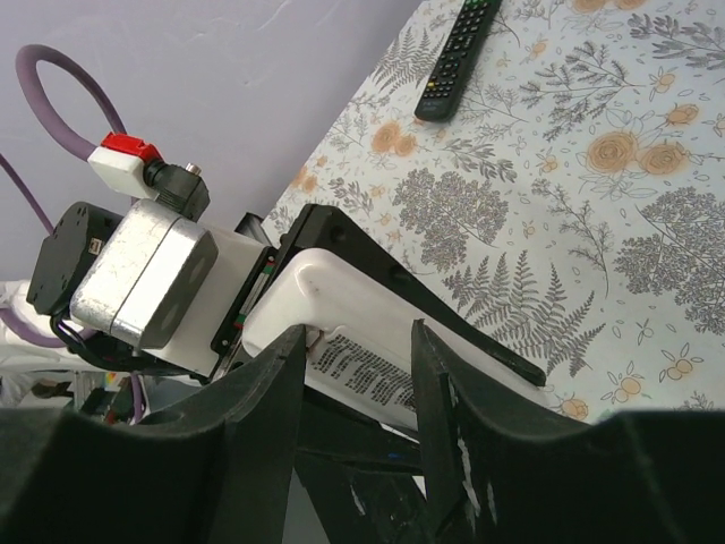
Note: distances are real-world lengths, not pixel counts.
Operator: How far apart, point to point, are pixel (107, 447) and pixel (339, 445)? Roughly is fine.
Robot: 6 inches.
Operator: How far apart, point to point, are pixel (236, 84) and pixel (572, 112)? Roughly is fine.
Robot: 17 inches.
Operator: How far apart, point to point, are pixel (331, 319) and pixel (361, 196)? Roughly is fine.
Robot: 18 inches.
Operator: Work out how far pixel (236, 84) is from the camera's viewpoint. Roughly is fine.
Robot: 24 inches.
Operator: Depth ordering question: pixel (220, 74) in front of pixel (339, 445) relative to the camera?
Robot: No.
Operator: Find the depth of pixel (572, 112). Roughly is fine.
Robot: 16 inches.
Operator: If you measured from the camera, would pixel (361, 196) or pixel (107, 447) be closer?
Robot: Pixel (107, 447).
